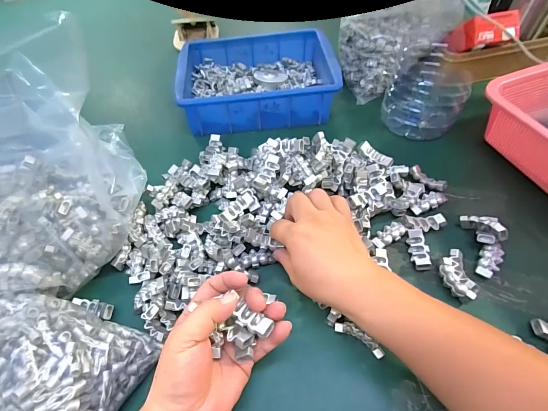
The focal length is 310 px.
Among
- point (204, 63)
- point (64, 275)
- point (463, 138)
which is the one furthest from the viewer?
point (204, 63)

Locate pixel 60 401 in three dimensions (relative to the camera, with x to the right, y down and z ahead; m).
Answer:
(-0.164, 0.150, 0.226)

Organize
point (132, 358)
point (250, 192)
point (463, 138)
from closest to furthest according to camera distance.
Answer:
point (132, 358) → point (250, 192) → point (463, 138)

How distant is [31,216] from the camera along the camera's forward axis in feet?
1.01

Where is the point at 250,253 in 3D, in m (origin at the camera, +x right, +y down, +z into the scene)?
(-0.028, 0.055, 0.362)

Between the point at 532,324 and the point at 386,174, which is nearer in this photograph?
the point at 532,324

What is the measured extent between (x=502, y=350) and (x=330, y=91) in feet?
1.18

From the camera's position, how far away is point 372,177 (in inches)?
16.22

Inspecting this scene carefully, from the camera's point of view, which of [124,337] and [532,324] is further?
[532,324]

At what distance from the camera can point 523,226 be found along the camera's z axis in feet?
1.27

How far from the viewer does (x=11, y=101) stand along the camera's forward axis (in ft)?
1.15

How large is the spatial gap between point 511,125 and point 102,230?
1.661 ft

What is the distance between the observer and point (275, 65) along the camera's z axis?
0.56 m

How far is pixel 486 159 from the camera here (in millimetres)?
457

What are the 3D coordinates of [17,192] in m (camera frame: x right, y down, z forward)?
(-0.294, -0.015, 0.332)

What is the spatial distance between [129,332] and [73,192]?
0.19m

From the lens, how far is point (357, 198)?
1.249 ft

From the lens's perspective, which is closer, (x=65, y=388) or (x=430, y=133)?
(x=65, y=388)

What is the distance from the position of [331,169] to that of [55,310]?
34.1 centimetres

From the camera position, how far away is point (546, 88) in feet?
1.49

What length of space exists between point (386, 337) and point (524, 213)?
271 mm

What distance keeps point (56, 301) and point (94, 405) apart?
0.329 feet

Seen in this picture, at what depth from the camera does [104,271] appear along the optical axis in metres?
0.36
